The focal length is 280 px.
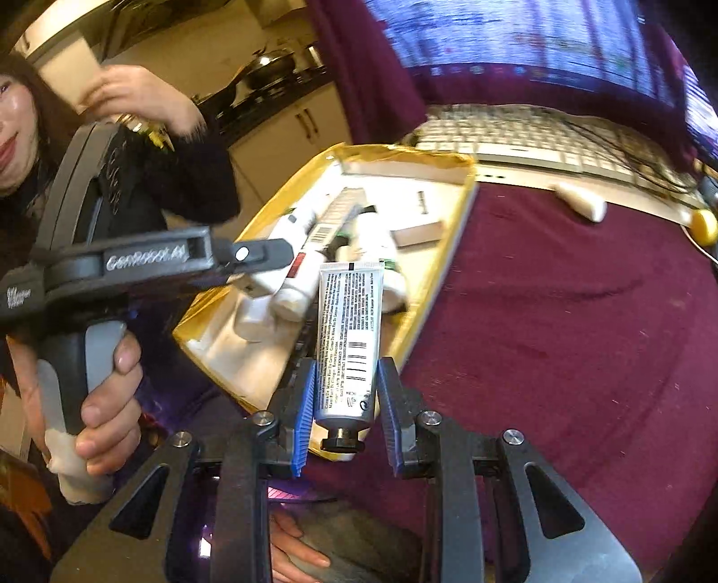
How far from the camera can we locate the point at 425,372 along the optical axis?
0.572 feet

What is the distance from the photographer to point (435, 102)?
29.1cm

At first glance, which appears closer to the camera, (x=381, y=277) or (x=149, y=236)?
(x=149, y=236)

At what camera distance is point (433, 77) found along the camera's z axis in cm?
26.5

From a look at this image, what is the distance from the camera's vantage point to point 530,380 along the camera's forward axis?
0.468 feet

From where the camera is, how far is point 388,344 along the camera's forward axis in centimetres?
18.7

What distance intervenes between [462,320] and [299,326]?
0.131m

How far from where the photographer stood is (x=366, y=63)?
0.835 feet

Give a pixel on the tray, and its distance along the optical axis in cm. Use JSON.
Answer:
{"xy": [448, 250], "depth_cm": 19.9}

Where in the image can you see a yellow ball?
(702, 226)

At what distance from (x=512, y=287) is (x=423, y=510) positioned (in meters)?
0.167

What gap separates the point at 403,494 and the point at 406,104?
395 mm

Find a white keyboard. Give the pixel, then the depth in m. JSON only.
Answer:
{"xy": [515, 134], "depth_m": 0.249}

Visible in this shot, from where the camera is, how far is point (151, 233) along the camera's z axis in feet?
0.295

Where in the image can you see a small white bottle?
(583, 202)

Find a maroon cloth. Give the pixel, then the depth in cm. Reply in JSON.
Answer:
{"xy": [560, 337], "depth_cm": 14.8}

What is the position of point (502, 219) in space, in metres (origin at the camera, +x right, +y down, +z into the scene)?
(0.148, -0.072, 0.225)

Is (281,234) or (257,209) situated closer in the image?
(281,234)

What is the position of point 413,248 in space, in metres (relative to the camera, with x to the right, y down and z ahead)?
(0.061, -0.041, 0.240)

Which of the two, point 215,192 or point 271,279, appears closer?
point 271,279

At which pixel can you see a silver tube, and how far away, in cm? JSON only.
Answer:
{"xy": [350, 340], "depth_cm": 12.0}

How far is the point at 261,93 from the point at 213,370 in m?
1.320

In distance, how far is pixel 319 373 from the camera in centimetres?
11.3
